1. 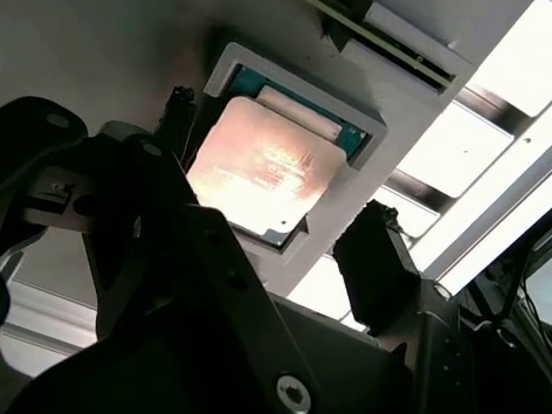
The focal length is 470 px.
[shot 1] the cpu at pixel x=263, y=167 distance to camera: 0.150 m
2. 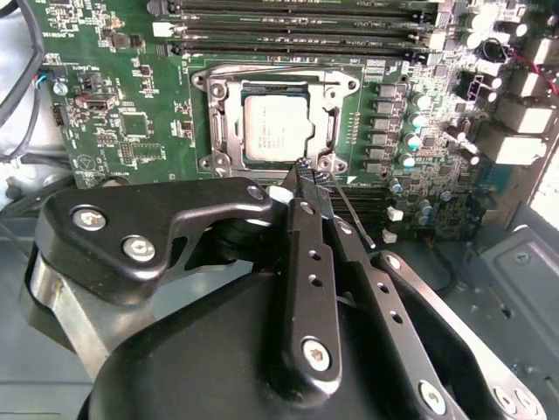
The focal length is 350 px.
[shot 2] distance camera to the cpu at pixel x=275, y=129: 0.221 m
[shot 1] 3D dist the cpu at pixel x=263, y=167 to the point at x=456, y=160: 0.077 m
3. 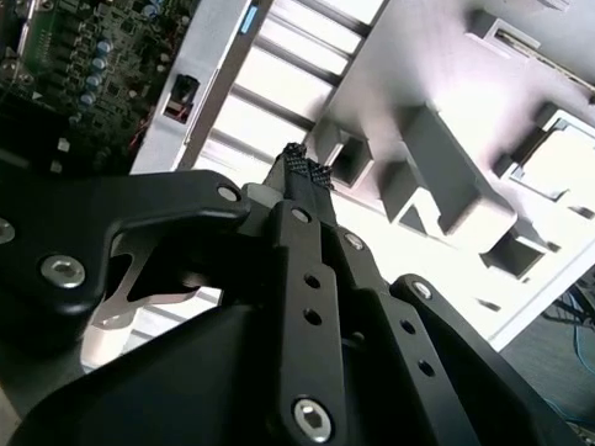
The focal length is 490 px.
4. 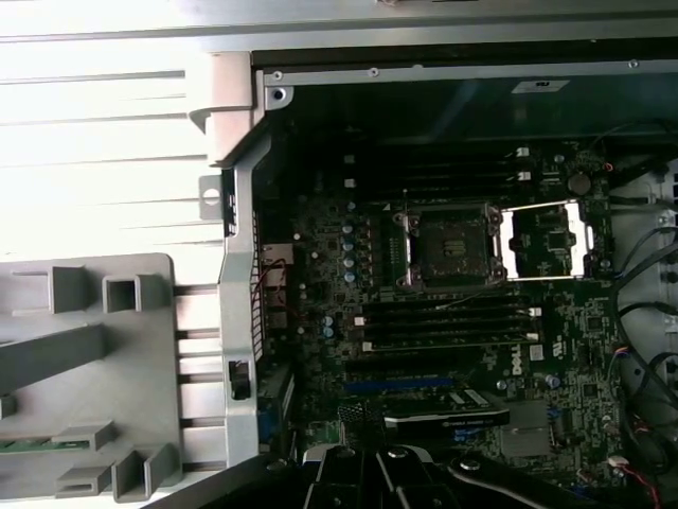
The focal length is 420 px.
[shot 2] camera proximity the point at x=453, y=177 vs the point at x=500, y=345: the point at x=500, y=345
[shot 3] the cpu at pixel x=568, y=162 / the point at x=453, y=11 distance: 0.145 m
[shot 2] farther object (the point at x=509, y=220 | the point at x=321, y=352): the point at x=509, y=220
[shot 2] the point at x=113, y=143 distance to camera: 0.234 m
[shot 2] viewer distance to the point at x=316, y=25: 0.194 m
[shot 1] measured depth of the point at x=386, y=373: 0.088 m
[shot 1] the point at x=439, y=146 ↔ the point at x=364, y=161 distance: 0.037 m
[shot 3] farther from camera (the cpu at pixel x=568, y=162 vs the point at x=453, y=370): the cpu at pixel x=568, y=162
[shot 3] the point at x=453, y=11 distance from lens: 0.333 m
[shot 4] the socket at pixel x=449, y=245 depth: 0.363 m
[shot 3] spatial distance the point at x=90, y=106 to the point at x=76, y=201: 0.290 m
